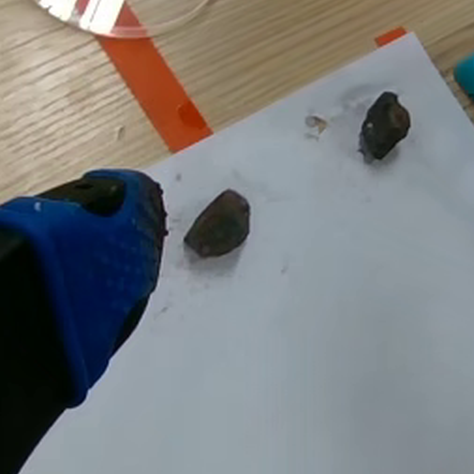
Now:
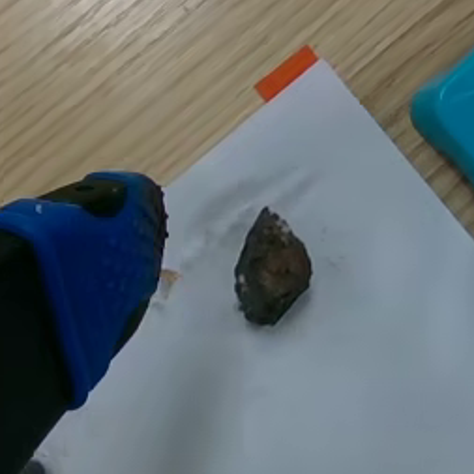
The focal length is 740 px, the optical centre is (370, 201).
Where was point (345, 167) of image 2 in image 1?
[420, 90]
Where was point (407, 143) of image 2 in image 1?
[453, 87]
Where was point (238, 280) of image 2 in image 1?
[366, 127]
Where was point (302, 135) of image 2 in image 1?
[399, 68]
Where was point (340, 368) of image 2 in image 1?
[413, 195]
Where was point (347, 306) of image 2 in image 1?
[418, 163]
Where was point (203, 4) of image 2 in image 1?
out of view
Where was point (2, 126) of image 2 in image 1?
[241, 24]
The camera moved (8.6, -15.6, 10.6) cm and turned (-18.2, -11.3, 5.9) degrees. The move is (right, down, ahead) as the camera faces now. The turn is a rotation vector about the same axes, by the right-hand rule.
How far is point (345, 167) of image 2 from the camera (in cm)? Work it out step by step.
Same point in image 1: (420, 90)
Lens distortion: small
Without the rotation = (420, 90) rotated by (18.2, 11.3, -5.9) degrees = (559, -195)
Disparity in y = -195 - 167 = -362 px
Pixels from centre = -195 - 201 = -396 px
Depth = (focal length × move down - pixels from centre × move ahead) / disparity = (740 × (-15.6) - (-396) × 10.6) / (-362) = (-11544 - (-4197.6)) / (-362) = -7346.4 / (-362) = 20.3 cm
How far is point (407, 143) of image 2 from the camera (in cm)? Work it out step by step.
Same point in image 1: (453, 87)
Lens distortion: small
Without the rotation = (453, 87) rotated by (18.2, 11.3, -5.9) degrees = (598, -205)
Disparity in y = -205 - 143 = -348 px
Pixels from centre = -205 - 201 = -406 px
Depth = (focal length × move down - pixels from centre × move ahead) / disparity = (740 × (-15.6) - (-406) × 10.6) / (-348) = (-11544 - (-4303.6)) / (-348) = -7240.4 / (-348) = 20.8 cm
